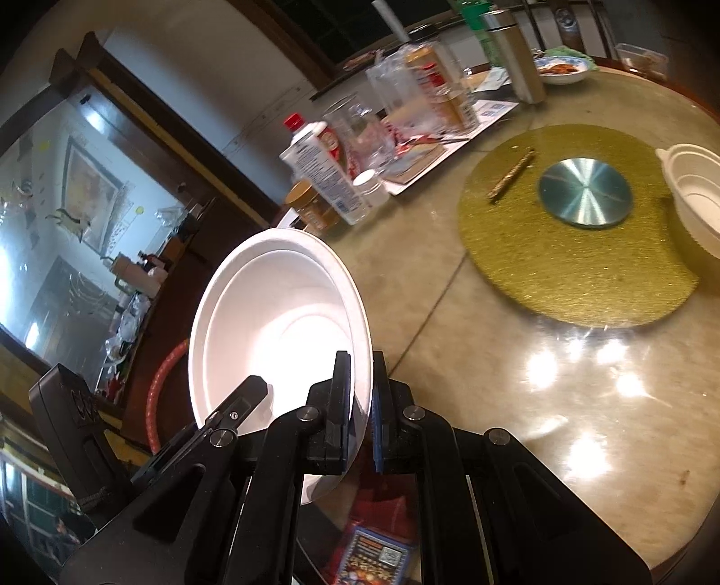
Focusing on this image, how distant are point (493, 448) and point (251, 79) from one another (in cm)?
179.4

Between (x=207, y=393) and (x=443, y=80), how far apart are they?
50.6 centimetres

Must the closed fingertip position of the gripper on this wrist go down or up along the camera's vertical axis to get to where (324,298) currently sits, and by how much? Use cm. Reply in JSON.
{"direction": "up", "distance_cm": 3.4}

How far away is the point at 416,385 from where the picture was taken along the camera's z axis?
25.5 centimetres

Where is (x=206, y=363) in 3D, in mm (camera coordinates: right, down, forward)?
(-107, 49, 174)

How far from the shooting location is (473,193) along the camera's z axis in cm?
31.4

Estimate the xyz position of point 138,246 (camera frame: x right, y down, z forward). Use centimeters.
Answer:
(-102.3, -22.2, 99.7)

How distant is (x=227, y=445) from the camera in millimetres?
63

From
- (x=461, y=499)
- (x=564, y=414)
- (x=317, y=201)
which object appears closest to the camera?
(x=461, y=499)

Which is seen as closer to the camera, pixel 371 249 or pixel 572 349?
pixel 572 349

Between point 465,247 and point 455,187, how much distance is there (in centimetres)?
13.9

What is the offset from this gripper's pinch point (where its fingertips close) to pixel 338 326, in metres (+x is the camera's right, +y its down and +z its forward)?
(-0.012, -0.017, 0.035)

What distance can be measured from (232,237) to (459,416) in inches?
56.72

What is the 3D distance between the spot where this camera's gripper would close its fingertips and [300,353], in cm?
6.2

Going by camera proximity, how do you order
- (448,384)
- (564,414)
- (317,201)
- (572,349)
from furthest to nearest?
(317,201) > (448,384) > (572,349) > (564,414)

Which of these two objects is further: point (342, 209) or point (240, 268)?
point (342, 209)

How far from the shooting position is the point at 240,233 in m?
1.425

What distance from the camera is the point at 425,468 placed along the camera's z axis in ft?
0.191

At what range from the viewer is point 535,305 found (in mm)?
203

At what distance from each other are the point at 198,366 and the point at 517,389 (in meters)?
0.250

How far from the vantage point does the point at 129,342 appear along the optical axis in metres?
0.824

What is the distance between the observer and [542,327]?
0.679ft

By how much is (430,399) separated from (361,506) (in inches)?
4.75

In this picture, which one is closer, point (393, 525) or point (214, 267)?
point (393, 525)

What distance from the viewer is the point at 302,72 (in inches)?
44.36

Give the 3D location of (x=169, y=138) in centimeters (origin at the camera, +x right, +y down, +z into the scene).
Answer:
(-108.0, -89.7, 114.5)

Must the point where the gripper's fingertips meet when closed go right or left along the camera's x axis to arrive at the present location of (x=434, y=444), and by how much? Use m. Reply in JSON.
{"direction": "right", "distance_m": 0.020}
